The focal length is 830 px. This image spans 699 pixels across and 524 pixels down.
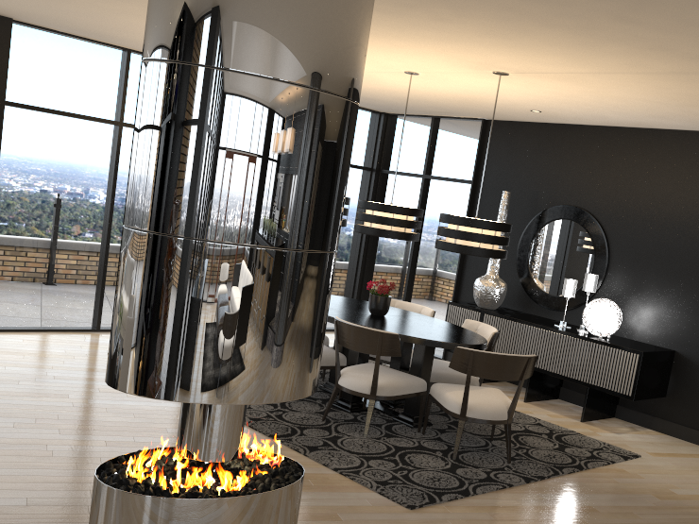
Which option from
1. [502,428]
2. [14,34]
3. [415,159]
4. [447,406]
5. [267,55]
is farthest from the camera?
[415,159]

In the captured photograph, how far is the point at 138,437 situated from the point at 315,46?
1628 millimetres

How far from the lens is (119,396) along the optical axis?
6.14 meters

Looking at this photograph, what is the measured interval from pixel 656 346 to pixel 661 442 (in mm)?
879

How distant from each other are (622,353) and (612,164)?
6.38 ft

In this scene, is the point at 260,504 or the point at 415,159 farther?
the point at 415,159

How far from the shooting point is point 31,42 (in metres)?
7.49

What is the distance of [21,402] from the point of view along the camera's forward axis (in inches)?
222

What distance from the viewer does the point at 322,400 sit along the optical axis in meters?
6.78

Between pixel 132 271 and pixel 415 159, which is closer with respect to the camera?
pixel 132 271

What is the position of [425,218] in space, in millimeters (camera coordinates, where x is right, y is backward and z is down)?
(890, -9759, -504)

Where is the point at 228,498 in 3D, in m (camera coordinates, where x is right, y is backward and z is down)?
(-0.46, -3.12, 0.89)

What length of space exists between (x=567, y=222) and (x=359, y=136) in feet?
9.69

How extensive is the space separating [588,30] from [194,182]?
246 centimetres

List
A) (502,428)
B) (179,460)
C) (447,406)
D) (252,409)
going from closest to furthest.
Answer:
(179,460)
(447,406)
(252,409)
(502,428)

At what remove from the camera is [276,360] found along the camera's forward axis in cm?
315

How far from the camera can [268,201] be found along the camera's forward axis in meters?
3.03

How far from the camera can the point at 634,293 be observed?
7.78 meters

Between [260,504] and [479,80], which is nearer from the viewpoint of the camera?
[260,504]

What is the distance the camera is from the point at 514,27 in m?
4.57

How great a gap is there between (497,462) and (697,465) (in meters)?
1.90

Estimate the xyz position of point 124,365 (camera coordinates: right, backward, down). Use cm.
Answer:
(-81, -302, 38)

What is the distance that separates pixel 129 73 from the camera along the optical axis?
8.12 m
